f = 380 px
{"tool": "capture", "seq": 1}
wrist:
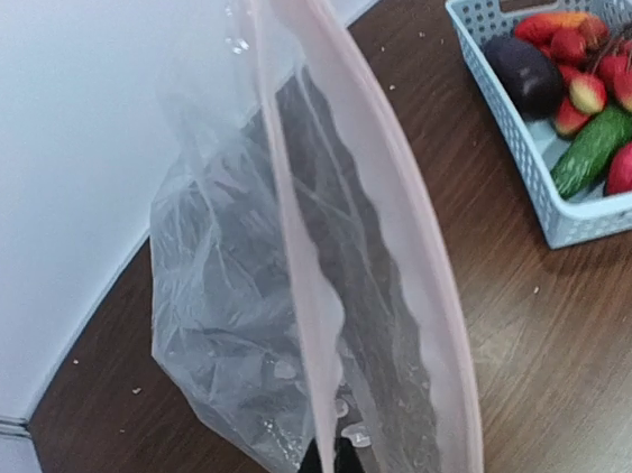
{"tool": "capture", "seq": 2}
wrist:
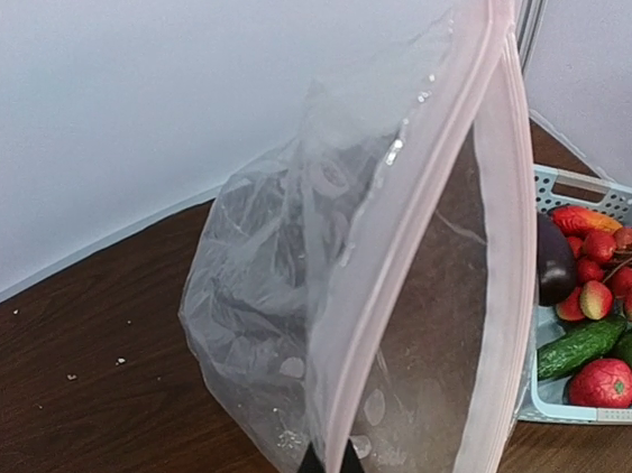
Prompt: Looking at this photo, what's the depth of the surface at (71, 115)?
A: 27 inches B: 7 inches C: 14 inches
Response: C

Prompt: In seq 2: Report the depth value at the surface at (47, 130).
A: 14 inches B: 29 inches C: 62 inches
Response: A

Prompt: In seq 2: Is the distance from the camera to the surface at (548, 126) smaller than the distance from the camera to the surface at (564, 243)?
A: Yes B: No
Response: B

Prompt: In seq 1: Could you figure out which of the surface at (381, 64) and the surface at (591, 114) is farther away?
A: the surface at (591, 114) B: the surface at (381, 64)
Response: B

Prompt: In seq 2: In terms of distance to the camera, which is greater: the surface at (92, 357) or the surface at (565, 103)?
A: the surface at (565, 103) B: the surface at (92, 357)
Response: A

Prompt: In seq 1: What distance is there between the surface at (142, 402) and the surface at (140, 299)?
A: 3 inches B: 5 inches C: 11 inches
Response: B

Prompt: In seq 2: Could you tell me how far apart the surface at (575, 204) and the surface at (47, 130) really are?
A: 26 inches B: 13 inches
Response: A

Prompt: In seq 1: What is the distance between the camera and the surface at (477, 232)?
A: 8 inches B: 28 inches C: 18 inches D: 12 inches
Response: D

